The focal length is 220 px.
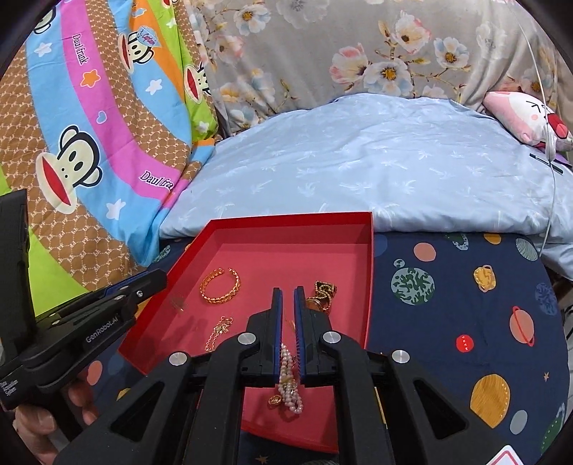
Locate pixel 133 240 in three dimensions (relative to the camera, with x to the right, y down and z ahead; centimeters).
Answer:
(-31.0, 0.0, 36.6)

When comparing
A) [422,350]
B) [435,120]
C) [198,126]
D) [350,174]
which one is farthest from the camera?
[198,126]

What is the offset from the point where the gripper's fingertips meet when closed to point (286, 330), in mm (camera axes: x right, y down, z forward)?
(-3, 54, 83)

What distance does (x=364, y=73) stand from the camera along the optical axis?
0.70m

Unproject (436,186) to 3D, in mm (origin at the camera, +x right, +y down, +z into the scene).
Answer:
(228, -83, 279)

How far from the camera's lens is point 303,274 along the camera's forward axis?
0.26 metres

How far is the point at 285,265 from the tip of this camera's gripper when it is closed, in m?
0.15

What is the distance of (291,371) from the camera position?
0.550 feet

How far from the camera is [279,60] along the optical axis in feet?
2.41

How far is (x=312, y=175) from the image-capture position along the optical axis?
1.297ft

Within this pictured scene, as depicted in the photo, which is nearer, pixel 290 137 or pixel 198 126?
pixel 290 137

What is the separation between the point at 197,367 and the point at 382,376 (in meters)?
0.06

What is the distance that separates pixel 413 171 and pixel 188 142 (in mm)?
632

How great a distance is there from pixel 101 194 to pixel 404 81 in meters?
1.14

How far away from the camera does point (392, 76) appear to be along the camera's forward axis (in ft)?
2.19

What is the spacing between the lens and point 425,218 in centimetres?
24.3

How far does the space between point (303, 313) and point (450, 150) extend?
1.694 ft

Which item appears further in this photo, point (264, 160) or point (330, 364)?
point (264, 160)

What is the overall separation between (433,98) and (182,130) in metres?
1.02

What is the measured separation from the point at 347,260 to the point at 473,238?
0.618 feet

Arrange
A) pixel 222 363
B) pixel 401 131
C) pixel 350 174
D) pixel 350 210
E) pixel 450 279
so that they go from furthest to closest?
1. pixel 401 131
2. pixel 350 174
3. pixel 350 210
4. pixel 450 279
5. pixel 222 363

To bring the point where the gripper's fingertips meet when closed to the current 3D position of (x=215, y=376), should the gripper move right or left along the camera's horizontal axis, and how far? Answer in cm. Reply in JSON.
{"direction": "left", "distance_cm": 2.3}

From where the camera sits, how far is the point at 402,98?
2.307 ft

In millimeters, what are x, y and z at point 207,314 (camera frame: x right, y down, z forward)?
(-100, 91, 251)

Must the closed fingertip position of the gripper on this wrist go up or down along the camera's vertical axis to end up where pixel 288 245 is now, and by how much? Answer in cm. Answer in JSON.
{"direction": "up", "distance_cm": 3.0}

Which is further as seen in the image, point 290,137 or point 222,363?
point 290,137

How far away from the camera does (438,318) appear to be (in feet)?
0.56
